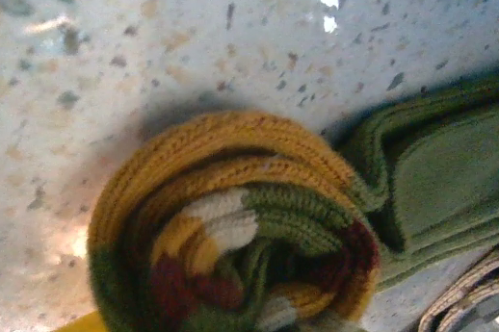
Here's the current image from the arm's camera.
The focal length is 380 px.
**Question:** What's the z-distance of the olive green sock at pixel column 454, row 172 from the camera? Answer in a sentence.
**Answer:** The olive green sock at pixel column 454, row 172 sits about 9.5 centimeters away.

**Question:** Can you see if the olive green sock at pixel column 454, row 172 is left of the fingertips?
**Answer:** no

